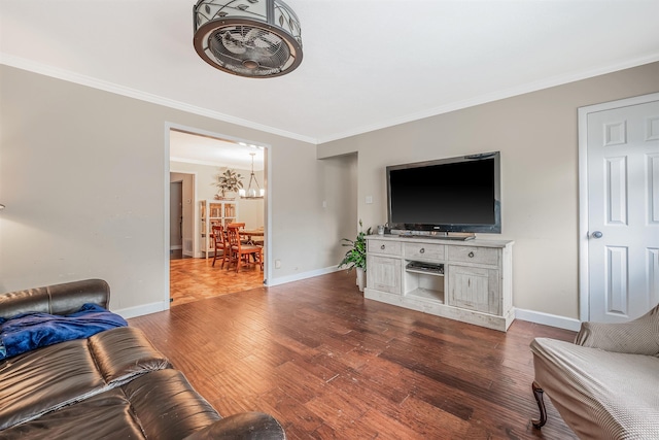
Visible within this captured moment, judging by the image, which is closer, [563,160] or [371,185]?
[563,160]

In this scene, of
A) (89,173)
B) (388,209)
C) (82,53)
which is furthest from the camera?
(388,209)

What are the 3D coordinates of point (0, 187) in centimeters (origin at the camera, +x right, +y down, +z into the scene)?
(-287, -29, 233)

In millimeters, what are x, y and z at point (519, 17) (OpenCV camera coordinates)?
(1334, -1424, 1875)

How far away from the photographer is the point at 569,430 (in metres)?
1.41

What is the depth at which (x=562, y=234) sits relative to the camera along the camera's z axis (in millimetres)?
2662

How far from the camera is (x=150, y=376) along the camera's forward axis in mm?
1159

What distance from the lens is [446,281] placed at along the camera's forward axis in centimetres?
294

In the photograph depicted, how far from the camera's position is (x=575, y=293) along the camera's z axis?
2.61 m

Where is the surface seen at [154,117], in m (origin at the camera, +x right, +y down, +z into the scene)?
(-2.06, -1.20, 3.15)

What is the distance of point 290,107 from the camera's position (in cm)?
346

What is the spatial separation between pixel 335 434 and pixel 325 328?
51.6 inches

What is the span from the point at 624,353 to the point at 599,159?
1.94 meters

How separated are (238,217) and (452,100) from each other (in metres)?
6.39

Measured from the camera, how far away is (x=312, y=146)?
196 inches

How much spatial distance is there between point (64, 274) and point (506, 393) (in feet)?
12.7

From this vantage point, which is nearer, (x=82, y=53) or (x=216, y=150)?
(x=82, y=53)

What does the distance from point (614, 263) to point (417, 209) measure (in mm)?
1843

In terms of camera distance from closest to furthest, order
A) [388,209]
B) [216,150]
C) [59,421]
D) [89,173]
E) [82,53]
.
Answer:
[59,421], [82,53], [89,173], [388,209], [216,150]

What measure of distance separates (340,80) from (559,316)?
3.26 meters

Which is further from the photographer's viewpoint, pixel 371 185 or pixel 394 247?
pixel 371 185

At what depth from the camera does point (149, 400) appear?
1013mm

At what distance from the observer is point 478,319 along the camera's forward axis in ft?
8.92
